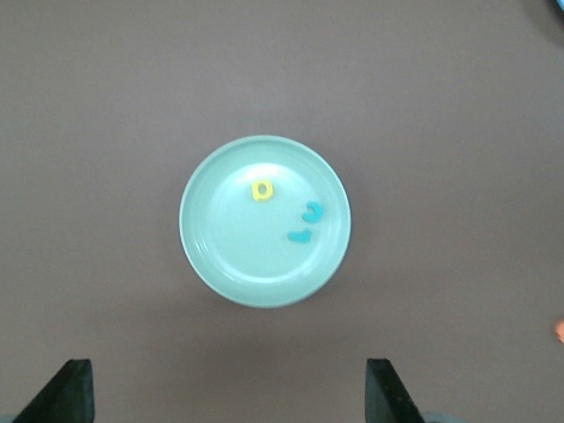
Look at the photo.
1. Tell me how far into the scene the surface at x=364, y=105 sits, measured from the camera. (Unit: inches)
It's about 21.9 in away.
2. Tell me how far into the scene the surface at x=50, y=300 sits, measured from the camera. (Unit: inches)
It's about 21.8 in away.
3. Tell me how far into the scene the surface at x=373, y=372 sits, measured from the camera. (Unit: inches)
It's about 5.6 in away.
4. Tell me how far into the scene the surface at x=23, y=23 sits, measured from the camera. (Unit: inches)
It's about 20.8 in away.
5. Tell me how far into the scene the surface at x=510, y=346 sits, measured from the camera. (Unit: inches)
It's about 23.0 in away.
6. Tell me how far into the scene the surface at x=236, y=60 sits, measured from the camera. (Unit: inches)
It's about 21.5 in away.
